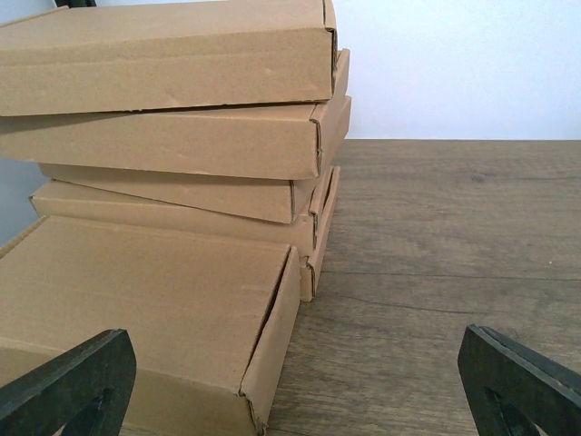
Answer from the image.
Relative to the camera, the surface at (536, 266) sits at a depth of 25.9 cm.
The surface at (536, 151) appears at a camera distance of 39.9 cm.
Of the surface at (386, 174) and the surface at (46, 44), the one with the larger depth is the surface at (386, 174).
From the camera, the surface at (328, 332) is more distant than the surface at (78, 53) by 6.2 cm.
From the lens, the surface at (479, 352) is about 8.5 cm away.
